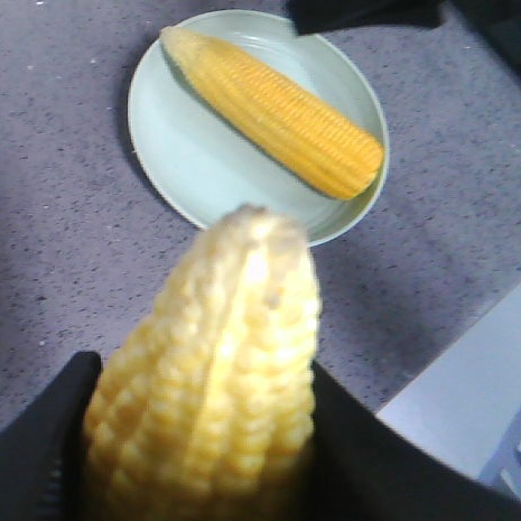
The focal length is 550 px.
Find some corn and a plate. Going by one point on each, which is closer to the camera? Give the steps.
Corn: at (199, 425), depth ≈ 8.3 cm
Plate: at (206, 170), depth ≈ 40.8 cm
Compare the depths: 8.3 < 40.8
Answer: corn
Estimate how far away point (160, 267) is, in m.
0.384
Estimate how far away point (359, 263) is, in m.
0.418
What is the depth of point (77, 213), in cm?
38.5
